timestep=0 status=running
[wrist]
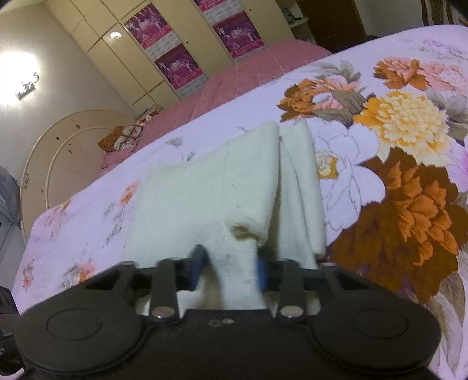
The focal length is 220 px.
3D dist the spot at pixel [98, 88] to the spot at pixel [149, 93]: 62 cm
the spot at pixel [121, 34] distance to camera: 163 cm
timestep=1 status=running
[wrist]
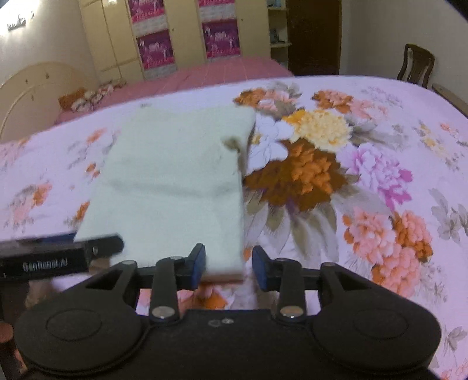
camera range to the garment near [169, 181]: 22 cm
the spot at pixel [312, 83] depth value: 43 cm
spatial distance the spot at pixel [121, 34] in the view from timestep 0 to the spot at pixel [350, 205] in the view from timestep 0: 265 cm
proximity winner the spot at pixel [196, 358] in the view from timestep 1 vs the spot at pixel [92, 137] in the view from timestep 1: the spot at pixel [196, 358] in the view from timestep 1
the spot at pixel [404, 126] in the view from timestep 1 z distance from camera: 29 cm
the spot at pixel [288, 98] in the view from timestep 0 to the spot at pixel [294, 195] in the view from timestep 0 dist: 22 cm
